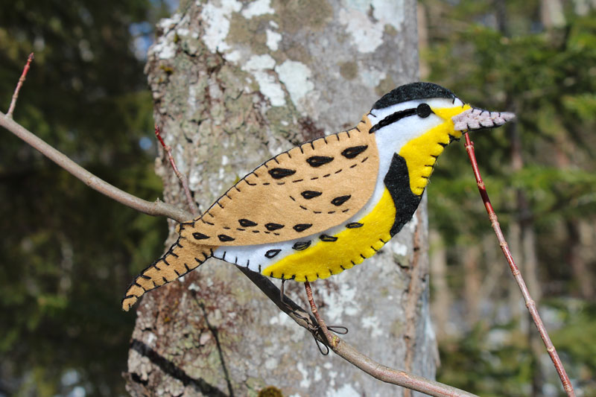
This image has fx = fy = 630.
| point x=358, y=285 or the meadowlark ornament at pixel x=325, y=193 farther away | point x=358, y=285 |
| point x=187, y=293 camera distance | 10.7 in |
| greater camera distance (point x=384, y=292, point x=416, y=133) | point x=384, y=292 |
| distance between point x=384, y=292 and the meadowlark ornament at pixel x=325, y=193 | 3.6 in |
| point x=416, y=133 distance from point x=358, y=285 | 3.9 in |
